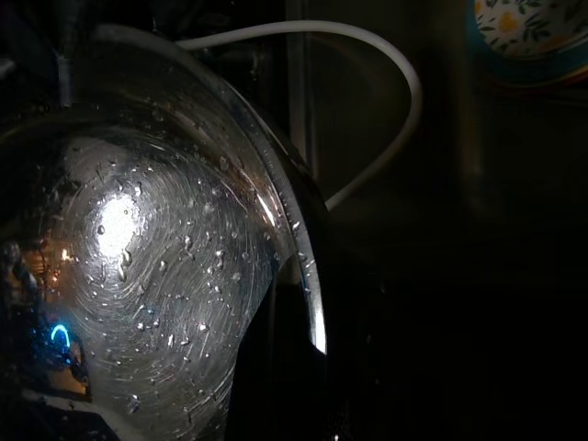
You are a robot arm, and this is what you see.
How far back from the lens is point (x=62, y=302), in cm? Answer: 15.6 cm
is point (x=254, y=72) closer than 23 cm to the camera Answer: no
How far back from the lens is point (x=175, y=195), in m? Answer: 0.141 m
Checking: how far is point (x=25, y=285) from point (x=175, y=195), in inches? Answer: 3.1 in
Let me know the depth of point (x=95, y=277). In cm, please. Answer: 15.3 cm
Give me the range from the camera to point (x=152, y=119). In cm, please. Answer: 13.3 cm
